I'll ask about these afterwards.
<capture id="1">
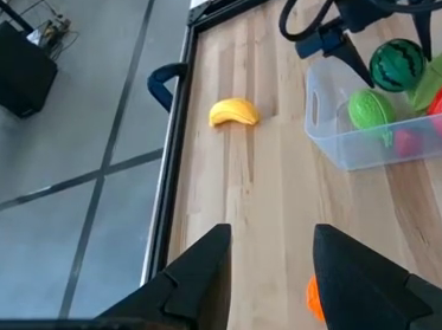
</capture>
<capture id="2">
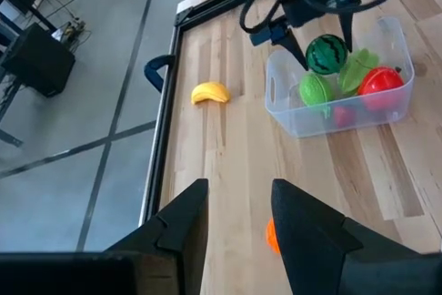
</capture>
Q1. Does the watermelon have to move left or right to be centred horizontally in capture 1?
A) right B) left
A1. B

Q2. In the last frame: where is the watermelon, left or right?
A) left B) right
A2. B

